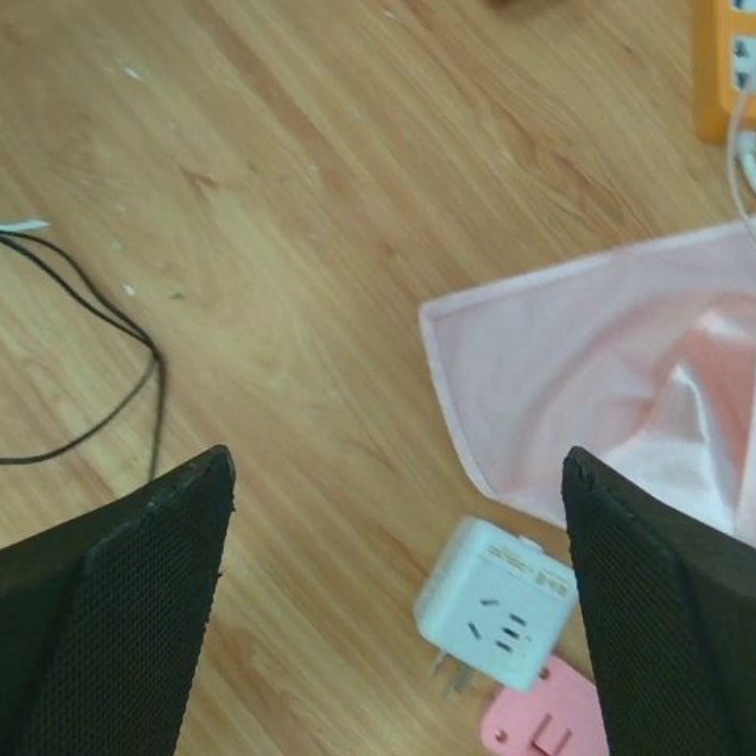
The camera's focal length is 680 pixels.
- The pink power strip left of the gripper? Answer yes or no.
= no
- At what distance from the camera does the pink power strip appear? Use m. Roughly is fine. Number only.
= 0.33
